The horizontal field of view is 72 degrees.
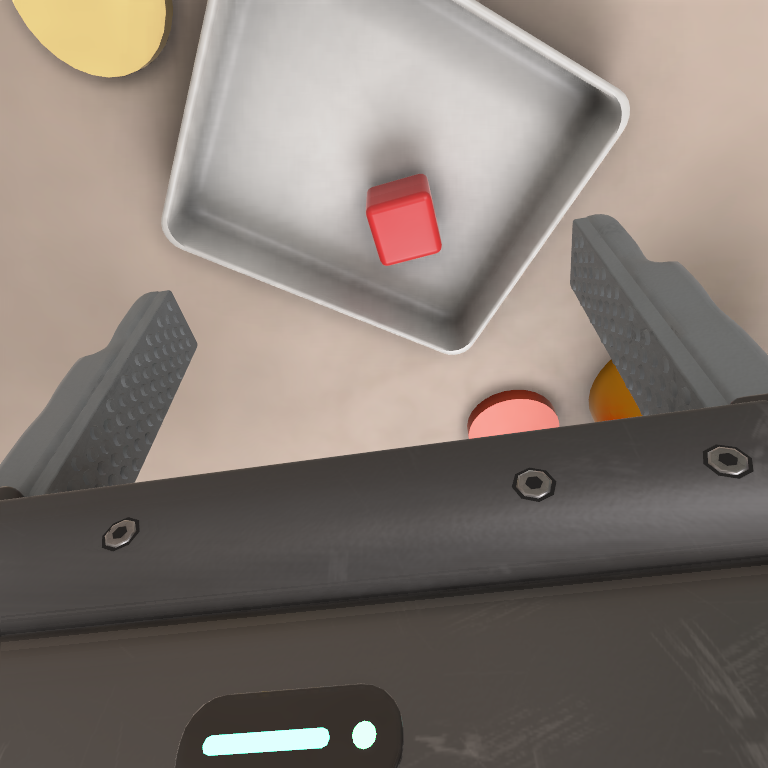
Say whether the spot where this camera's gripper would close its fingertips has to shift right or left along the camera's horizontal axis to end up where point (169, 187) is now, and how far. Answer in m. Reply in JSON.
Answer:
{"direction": "left", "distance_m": 0.076}

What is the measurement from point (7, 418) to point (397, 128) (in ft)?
0.905

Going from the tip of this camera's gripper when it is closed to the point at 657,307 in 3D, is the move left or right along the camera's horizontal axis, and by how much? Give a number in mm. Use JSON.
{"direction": "right", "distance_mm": 56}

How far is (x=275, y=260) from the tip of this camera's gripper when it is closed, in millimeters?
97

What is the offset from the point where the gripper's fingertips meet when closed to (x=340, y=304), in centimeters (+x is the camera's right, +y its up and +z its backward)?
(-1.5, 0.7, -8.0)

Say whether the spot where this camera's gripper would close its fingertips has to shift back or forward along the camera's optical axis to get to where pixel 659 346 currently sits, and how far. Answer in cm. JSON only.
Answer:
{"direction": "back", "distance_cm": 5.5}

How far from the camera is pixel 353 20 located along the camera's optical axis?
0.186 meters

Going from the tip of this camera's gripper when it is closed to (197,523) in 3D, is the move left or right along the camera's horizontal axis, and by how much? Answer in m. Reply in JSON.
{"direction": "left", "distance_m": 0.019}

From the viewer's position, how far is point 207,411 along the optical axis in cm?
30.7

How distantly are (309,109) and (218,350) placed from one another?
0.427ft

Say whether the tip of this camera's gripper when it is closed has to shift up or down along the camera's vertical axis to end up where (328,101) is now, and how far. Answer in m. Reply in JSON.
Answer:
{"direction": "up", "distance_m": 0.080}

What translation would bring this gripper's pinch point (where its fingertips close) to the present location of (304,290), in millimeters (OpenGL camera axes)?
(-30, 12, -75)

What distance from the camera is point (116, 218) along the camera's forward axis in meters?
0.234

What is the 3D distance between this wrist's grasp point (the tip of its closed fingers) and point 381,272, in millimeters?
101

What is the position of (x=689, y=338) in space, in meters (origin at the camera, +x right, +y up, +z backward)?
(0.053, 0.008, -0.092)

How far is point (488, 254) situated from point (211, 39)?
0.136 meters

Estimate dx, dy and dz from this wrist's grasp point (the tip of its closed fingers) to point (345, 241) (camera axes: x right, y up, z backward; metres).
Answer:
(-0.013, 0.037, -0.088)

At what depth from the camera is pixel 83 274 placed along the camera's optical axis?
0.252 m

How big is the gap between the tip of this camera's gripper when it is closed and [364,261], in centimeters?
9.9

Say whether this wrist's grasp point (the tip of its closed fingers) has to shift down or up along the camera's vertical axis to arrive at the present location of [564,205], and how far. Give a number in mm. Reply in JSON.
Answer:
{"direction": "up", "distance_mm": 40}
